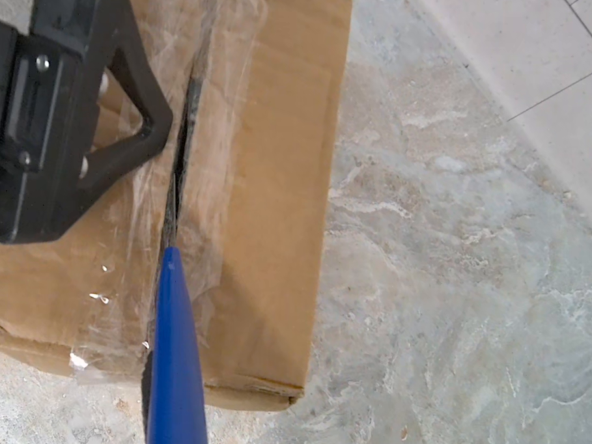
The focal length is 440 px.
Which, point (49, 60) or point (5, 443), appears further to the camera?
point (5, 443)

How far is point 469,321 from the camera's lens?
453 millimetres

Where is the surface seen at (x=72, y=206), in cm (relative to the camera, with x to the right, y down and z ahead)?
(-6.4, -0.5, 11.7)

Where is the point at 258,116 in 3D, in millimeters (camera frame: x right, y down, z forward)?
(-18, -39, 195)

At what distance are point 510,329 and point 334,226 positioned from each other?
20.1 centimetres

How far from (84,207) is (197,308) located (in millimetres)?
56

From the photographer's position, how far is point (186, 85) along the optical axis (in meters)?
0.182

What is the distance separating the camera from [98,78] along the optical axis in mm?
112

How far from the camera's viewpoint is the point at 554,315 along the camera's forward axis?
0.508m

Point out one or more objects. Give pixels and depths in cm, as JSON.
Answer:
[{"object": "blue utility knife", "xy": [174, 403], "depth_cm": 9.1}]

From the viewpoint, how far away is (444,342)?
1.417 ft

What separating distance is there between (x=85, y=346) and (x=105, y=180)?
55mm

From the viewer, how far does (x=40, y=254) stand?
138 mm

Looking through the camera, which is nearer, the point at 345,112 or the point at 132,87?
the point at 132,87

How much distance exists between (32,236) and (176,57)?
0.103 m

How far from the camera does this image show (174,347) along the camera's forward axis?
0.105 metres

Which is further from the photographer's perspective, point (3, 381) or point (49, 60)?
point (3, 381)

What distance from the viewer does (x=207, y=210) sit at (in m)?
0.174
